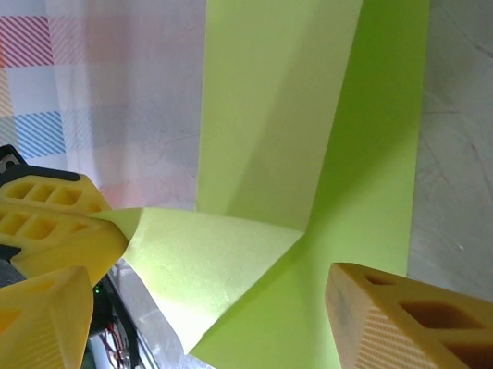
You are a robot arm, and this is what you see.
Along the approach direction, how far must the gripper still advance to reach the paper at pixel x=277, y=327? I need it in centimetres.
About 3.9 centimetres, forward only.
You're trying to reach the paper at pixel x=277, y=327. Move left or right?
Right, as far as I can tell.
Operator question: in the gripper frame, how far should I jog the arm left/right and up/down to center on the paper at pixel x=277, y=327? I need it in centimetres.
Move the gripper 3.1 centimetres to the right and 6.7 centimetres down.
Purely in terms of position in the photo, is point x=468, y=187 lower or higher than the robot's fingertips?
In the photo, point x=468, y=187 appears higher than the robot's fingertips.
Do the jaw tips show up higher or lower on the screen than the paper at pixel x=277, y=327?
In the 2D image, the jaw tips appear higher than the paper at pixel x=277, y=327.
